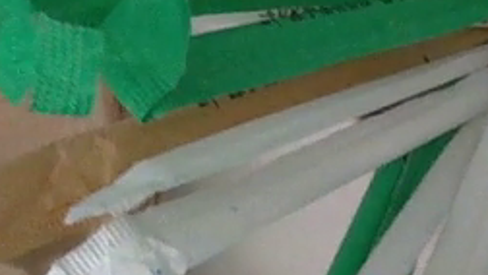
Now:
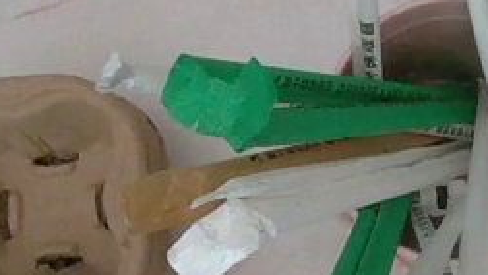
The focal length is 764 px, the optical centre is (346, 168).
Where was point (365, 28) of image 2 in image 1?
out of view
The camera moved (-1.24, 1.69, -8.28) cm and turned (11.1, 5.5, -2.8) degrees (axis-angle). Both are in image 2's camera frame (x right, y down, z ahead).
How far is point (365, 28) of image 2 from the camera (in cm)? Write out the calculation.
Match in image 1: out of view, so can't triangulate
Depth ≈ 25.0 cm
